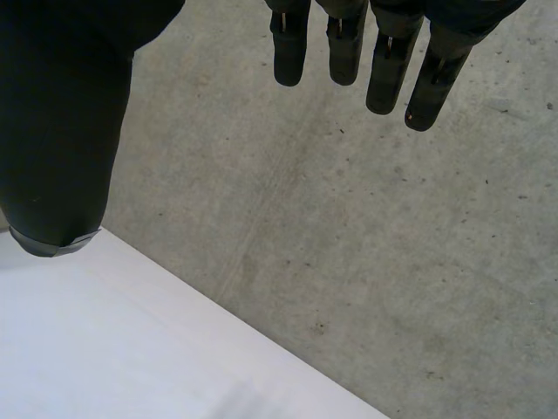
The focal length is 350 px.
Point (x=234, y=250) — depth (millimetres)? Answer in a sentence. In camera coordinates, point (x=234, y=250) has a depth of 716 millimetres.
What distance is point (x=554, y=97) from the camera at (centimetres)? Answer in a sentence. The estimated depth of point (x=554, y=97) from the camera is 55.2 centimetres.
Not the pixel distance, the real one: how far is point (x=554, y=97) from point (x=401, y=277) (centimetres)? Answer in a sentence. Point (x=554, y=97) and point (x=401, y=277) are 38.4 centimetres apart.
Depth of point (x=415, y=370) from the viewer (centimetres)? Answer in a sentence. The distance from the camera to point (x=415, y=370) is 60.1 centimetres.
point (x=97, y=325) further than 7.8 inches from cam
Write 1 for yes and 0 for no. 1
